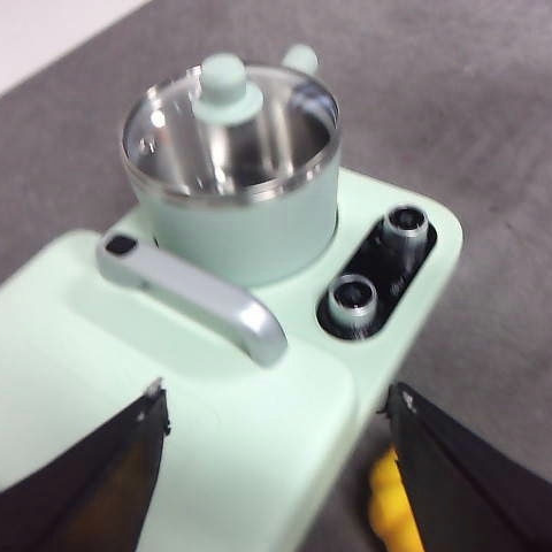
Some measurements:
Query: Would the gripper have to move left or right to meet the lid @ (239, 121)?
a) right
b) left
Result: b)
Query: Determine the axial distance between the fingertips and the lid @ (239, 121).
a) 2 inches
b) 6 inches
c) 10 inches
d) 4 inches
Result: c)
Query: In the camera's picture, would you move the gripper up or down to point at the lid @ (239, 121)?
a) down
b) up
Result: b)
